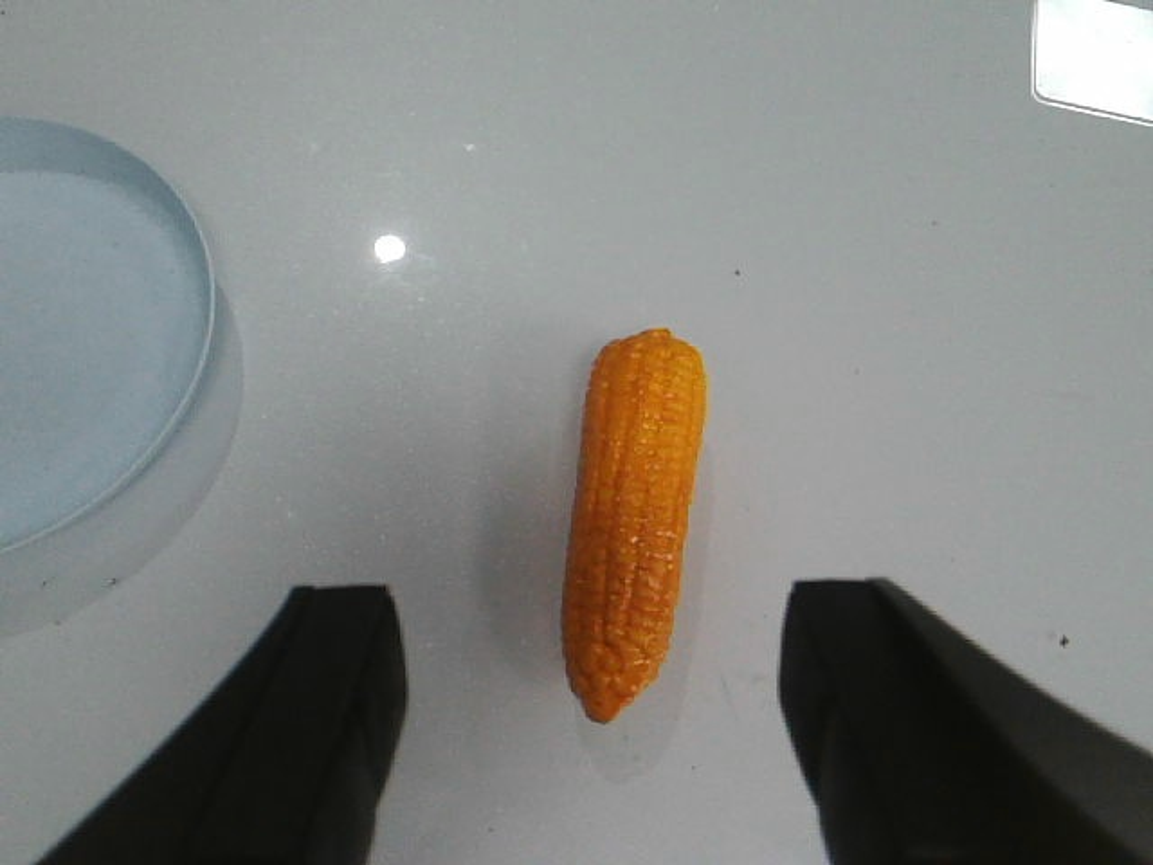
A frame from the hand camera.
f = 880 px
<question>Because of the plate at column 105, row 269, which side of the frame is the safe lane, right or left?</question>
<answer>Right</answer>
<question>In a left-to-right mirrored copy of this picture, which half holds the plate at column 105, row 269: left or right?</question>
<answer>Right</answer>
